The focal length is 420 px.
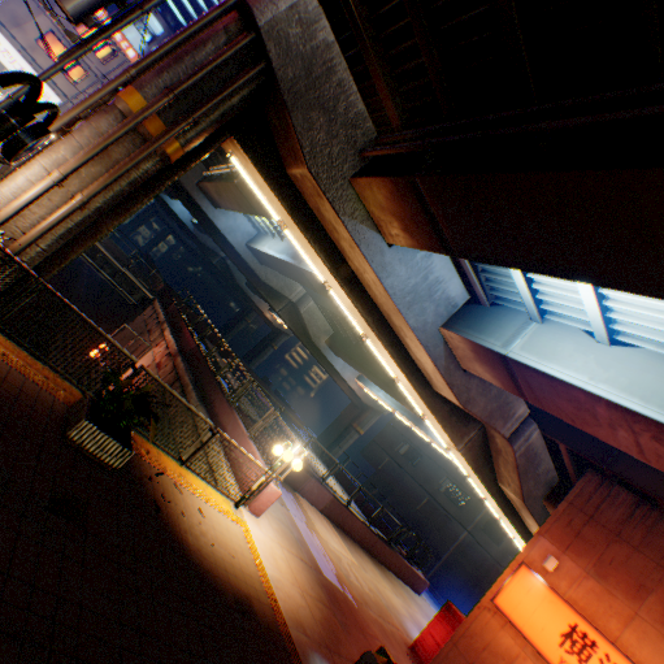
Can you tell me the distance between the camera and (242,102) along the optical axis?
29.4 feet

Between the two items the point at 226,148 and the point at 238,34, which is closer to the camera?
the point at 238,34

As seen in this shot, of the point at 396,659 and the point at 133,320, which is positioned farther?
the point at 133,320

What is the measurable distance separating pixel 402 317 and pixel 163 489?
7.49 meters

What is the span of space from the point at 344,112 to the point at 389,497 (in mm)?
45429

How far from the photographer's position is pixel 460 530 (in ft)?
135

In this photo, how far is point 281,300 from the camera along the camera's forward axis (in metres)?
35.7

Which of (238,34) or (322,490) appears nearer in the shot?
(238,34)

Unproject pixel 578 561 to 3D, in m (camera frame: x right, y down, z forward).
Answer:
(7.82, 7.24, 13.54)

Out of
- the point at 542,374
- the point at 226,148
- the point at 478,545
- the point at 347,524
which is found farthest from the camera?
the point at 478,545

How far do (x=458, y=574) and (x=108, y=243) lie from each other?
42.6m

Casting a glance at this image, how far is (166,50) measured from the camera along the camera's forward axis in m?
8.46

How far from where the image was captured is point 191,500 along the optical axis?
9088 mm

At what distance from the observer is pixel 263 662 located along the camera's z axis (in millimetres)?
6768

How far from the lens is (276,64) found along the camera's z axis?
8500 millimetres

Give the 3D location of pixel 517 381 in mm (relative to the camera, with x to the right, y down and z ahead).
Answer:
(5067, 1315, 11400)

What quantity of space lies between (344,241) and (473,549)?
130 feet

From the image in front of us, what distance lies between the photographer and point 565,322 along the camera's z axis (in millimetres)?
10380

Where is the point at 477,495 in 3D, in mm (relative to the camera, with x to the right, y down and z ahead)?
(14541, 16223, 42402)

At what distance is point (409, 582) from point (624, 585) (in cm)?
1514

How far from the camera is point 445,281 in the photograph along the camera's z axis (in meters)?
12.4

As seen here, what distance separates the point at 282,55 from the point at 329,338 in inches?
1153

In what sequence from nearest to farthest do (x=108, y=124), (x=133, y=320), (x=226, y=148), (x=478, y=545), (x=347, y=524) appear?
(x=108, y=124) → (x=226, y=148) → (x=347, y=524) → (x=133, y=320) → (x=478, y=545)
